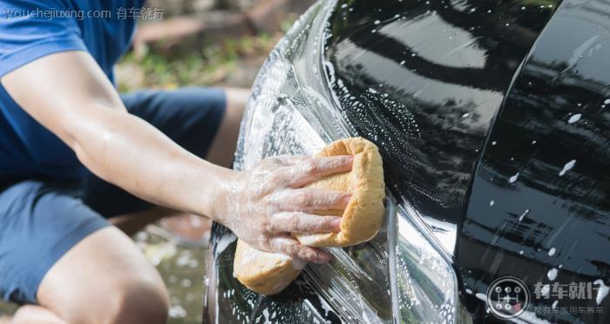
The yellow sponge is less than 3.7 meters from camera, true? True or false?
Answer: true
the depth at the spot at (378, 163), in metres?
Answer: 1.56 meters
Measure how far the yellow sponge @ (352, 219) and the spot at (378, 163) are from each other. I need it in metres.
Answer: 0.09 meters
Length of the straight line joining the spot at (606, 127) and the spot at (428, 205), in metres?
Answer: 0.23 meters
